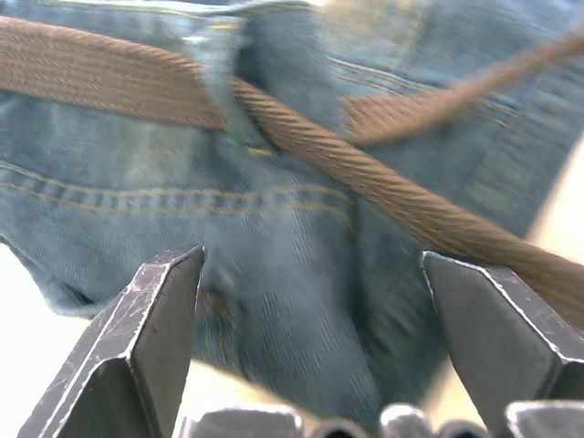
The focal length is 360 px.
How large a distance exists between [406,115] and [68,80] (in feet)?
0.431

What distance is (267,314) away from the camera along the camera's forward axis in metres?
0.103

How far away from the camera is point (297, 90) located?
114mm

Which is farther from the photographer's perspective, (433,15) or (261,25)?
(433,15)

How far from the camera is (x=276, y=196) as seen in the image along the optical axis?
114 millimetres

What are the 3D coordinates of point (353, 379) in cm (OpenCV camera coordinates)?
(1.5, 4.2, 9.2)

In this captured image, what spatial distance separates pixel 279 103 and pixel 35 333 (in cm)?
13.0

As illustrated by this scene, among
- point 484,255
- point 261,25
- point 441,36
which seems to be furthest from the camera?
point 441,36

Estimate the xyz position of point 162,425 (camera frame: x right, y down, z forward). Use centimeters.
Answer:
(-2.6, 4.0, 6.8)

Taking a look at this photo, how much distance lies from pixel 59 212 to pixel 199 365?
0.083 meters

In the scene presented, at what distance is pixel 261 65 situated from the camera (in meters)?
0.113

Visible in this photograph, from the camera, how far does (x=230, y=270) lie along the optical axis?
0.373ft

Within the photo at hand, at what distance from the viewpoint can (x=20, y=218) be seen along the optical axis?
13.8 cm

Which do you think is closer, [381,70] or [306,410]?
[306,410]

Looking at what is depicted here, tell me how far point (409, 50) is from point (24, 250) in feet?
0.564

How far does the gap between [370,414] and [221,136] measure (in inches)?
3.90

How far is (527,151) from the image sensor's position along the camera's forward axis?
0.126 m

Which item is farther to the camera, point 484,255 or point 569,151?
point 569,151

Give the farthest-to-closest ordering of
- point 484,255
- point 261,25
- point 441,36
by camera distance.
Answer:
point 441,36, point 261,25, point 484,255

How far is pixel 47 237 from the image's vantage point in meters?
0.136

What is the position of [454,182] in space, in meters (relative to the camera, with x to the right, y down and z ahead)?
(0.054, -0.012, 0.120)

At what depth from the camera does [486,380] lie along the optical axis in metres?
0.076

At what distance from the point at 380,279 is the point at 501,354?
41 mm
